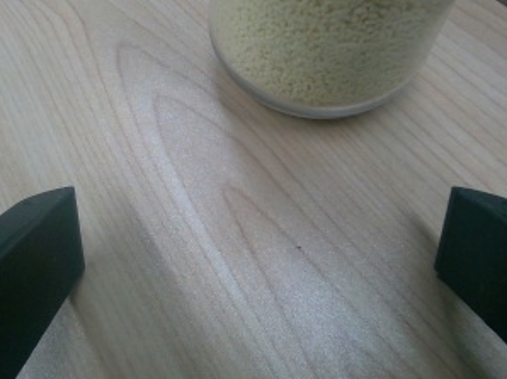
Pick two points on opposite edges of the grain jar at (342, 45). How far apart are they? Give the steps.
Physical span: about 4.8 cm
Endpoints: (213, 45), (431, 45)
Apparent span = 431 - 213 = 218 px
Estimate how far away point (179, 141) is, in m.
0.091
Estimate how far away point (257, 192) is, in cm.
8.5
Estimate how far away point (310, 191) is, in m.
0.085
